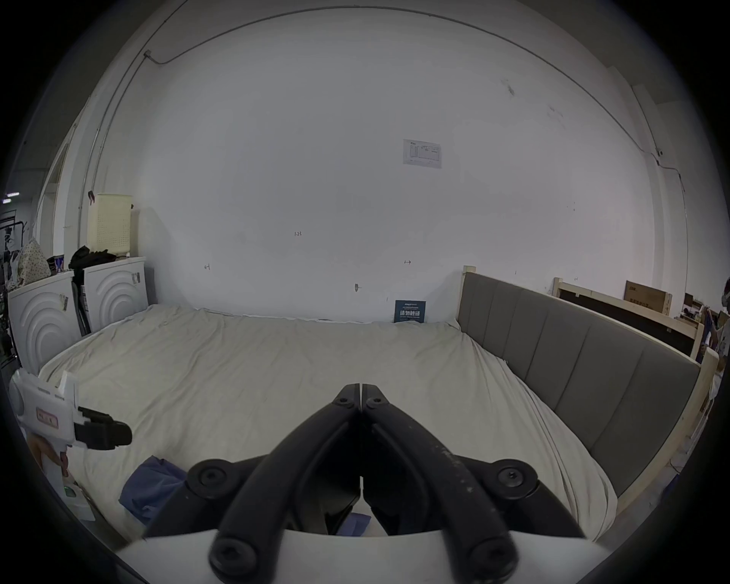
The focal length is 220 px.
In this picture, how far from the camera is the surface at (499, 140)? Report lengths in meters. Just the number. 1.005
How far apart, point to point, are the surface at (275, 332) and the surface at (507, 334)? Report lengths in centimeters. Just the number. 96.0
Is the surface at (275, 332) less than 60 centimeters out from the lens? No.
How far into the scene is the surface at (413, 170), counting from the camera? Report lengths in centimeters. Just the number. 106.5
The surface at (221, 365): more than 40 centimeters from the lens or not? Yes.
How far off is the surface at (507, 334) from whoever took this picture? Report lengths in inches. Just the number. 25.8
